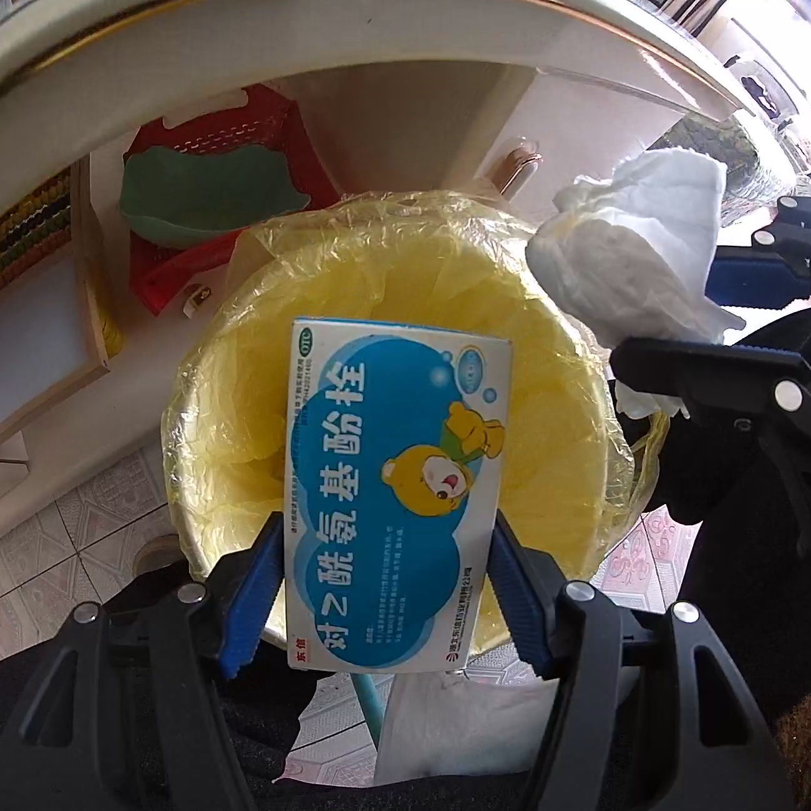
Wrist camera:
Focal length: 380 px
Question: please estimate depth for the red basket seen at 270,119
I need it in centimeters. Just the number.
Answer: 32.4

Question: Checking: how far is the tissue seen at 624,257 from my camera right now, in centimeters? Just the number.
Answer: 6.8

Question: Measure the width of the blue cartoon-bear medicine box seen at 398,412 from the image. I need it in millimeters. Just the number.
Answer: 58

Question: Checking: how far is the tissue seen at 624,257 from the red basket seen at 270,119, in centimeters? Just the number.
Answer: 44.0

